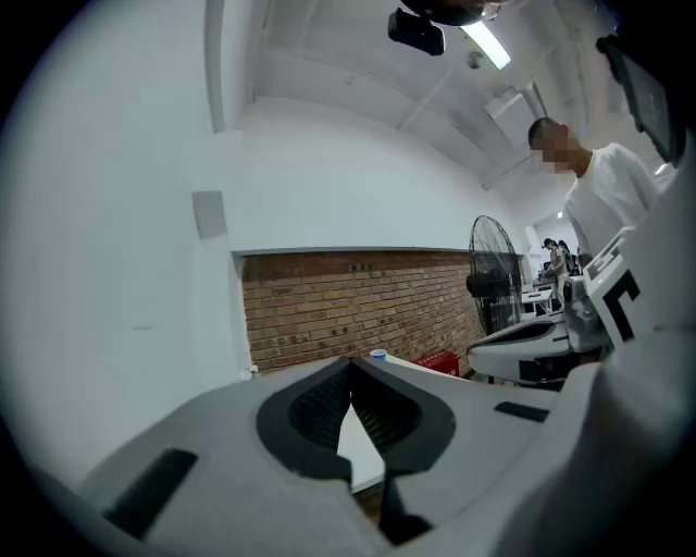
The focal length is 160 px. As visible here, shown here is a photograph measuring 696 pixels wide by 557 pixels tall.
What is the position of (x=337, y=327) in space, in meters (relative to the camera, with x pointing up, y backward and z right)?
(-0.317, -1.027, -0.069)

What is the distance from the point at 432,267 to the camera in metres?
1.485

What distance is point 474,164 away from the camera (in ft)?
7.648

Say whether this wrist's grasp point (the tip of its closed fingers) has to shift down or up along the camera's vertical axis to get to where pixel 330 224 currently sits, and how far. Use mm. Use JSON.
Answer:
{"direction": "up", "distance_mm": 389}

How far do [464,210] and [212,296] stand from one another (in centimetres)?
262.1

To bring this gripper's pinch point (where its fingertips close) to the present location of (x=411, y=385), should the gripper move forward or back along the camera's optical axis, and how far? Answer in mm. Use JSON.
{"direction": "back", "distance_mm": 44}

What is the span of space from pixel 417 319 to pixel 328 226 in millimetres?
1003

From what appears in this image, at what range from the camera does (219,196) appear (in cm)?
57.8

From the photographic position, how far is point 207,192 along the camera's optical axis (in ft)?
1.780

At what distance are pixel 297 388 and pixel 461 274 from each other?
209.1cm

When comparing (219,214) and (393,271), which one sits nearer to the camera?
(219,214)

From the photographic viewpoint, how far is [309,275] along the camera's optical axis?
40.51 inches

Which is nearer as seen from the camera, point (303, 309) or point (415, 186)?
point (303, 309)

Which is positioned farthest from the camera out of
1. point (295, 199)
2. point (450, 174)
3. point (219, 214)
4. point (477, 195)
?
point (477, 195)

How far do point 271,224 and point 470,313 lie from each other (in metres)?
2.104

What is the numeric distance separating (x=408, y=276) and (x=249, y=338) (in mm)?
1238

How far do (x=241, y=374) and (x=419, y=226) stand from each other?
1.525m

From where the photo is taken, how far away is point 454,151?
6.795ft

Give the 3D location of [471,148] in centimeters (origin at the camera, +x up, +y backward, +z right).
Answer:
(226.4, -199.1, 213.2)

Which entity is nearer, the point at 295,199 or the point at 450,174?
the point at 295,199

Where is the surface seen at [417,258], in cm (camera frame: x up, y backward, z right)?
(18.6, -142.4, 62.5)

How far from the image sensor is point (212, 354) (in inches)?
22.56

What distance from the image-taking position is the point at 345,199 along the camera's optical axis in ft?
3.485

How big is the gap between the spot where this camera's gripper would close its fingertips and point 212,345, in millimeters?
815

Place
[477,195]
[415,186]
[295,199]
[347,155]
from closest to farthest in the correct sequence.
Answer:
[295,199] → [347,155] → [415,186] → [477,195]

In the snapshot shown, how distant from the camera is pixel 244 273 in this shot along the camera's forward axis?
878mm

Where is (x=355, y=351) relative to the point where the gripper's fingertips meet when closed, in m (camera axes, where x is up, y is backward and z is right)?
(-0.434, -0.926, 0.036)
